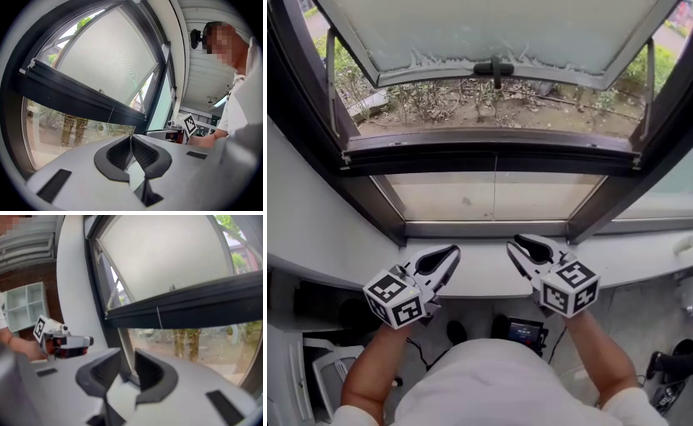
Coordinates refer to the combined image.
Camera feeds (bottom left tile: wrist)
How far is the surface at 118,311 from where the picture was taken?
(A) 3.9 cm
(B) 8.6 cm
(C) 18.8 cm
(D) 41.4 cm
D
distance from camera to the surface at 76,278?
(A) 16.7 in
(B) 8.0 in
A
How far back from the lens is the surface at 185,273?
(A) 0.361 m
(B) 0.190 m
A
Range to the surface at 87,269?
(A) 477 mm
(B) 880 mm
A
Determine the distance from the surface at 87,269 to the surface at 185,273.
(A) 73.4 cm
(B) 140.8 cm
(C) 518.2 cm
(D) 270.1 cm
A
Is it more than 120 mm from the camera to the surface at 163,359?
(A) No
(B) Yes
A
